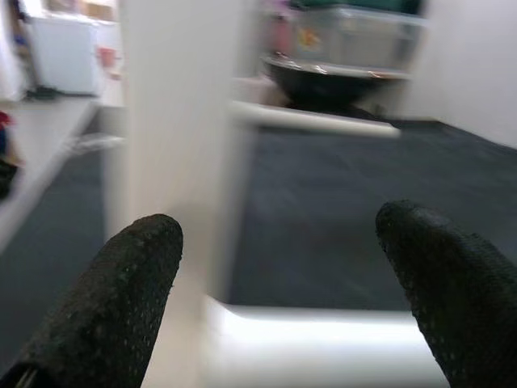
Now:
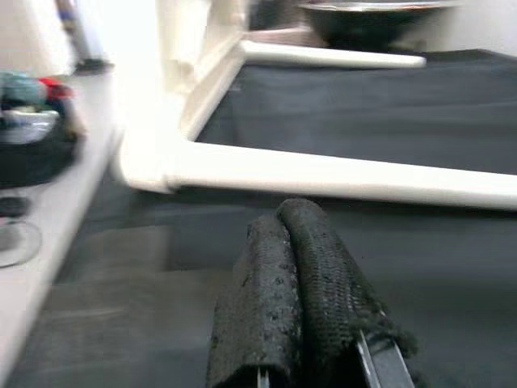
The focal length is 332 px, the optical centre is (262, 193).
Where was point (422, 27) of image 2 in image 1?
[379, 94]
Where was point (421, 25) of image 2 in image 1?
[378, 92]
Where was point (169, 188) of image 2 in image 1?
hidden
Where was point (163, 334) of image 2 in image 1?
out of view
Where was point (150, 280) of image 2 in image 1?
out of view
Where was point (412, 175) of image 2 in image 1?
hidden
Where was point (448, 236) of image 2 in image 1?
out of view
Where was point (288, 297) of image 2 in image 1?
on the gripper
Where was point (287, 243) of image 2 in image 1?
on the gripper
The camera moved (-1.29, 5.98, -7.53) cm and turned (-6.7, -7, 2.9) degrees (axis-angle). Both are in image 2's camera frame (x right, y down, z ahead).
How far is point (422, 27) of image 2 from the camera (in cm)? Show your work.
In image 1: (379, 94)
Lens distortion: small
Without the rotation = (379, 94) rotated by (6.7, 7, -2.9) degrees = (427, 36)
Parallax in y = 36 - 27 = 9 px, too small to triangulate
Depth: about 96.6 cm
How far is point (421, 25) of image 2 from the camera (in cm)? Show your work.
In image 1: (378, 92)
Lens distortion: small
Without the rotation = (378, 92) rotated by (6.7, 7, -2.9) degrees = (426, 33)
Parallax in y = 33 - 25 = 8 px, too small to triangulate
Depth: about 96.4 cm
